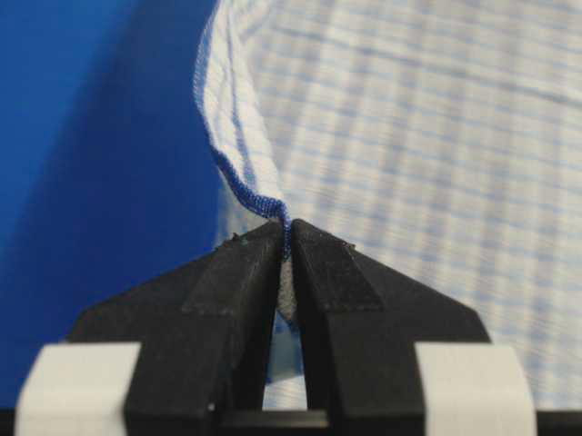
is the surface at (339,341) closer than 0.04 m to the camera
no
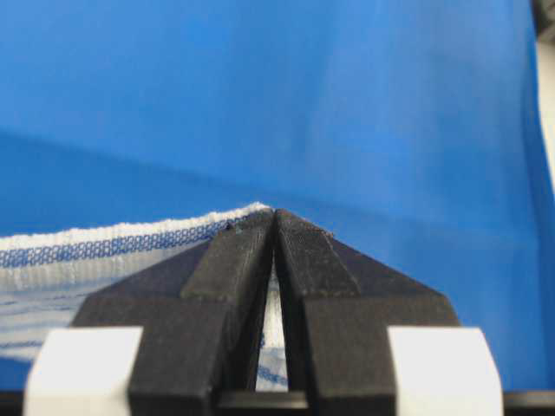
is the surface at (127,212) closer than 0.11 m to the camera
no
